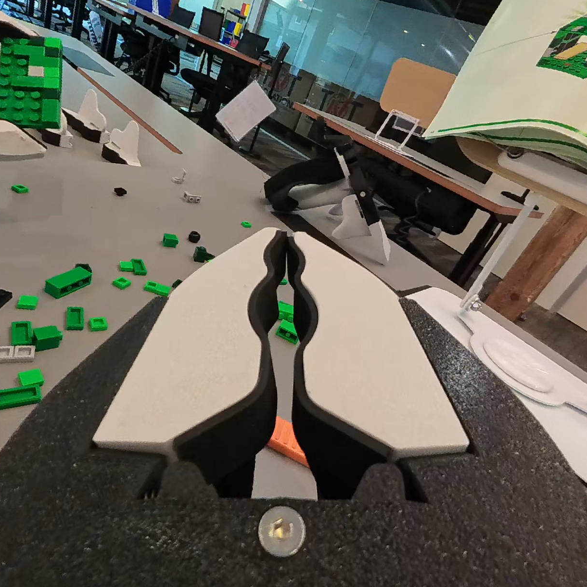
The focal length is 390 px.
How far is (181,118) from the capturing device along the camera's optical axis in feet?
2.72

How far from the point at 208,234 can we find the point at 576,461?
0.33 metres

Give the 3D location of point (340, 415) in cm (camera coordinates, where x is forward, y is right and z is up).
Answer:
(7.0, 0.8, -2.1)

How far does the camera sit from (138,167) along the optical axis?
42.0 cm

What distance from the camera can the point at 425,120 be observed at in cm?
171.0

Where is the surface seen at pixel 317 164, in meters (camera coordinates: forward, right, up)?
(0.443, 0.026, 0.155)

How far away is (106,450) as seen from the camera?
6.4cm

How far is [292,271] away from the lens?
0.375 feet

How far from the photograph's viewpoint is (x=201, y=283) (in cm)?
9.9

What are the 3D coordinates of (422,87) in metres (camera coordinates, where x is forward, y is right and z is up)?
(1.692, 0.575, 0.945)

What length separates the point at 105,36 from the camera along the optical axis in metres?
3.94

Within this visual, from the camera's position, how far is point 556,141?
264mm

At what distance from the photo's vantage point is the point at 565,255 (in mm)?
2090
